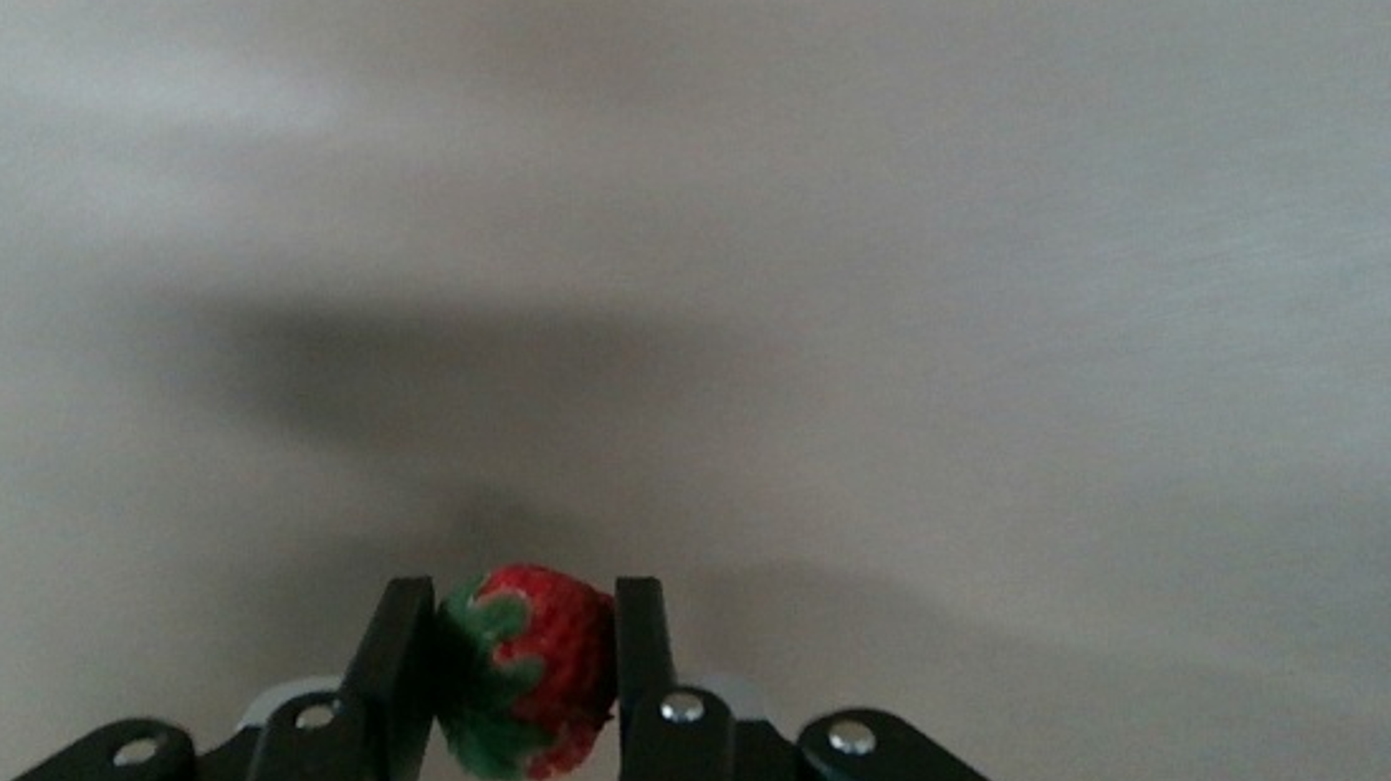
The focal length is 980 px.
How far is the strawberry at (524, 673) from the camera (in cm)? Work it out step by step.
Real size ~ 3.1 cm
Endpoints: (524, 564), (524, 779)
Size in the image = 779 - 564 = 215 px
Depth = focal length * real size / size in the image = 980 * 3.1 / 215 = 14.1 cm
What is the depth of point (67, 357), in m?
0.281
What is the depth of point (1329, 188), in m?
0.204
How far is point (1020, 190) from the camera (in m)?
0.219
